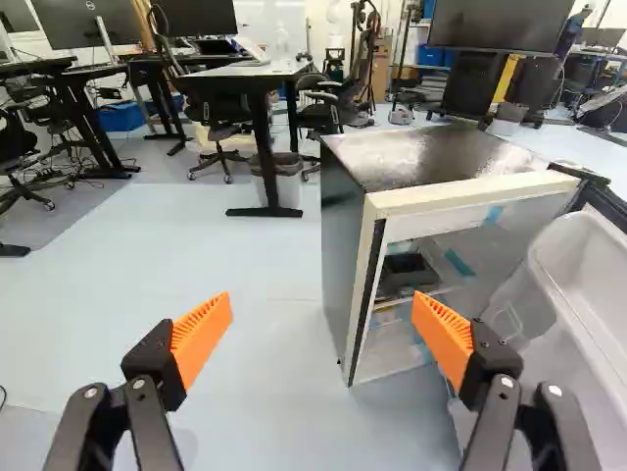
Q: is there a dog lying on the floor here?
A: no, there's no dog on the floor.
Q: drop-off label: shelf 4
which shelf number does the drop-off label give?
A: shelf 4
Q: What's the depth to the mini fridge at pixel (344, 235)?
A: The camera sees the mini fridge at pixel (344, 235) at a depth of 0.56 metres.
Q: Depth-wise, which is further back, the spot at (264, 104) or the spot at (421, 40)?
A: In terms of distance to the camera, between the spot at (264, 104) and the spot at (421, 40) the larger belongs to the spot at (421, 40).
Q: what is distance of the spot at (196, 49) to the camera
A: Seen from the camera, the spot at (196, 49) lies at a depth of 1.89 metres.
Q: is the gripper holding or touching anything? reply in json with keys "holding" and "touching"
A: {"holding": null, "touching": null}
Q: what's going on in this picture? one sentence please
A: an open gripper with orange fingers is in a busy workspace with desks, monitors and office chairs, facing a dark boxy cabinet or small fridge with a white bin beside it.
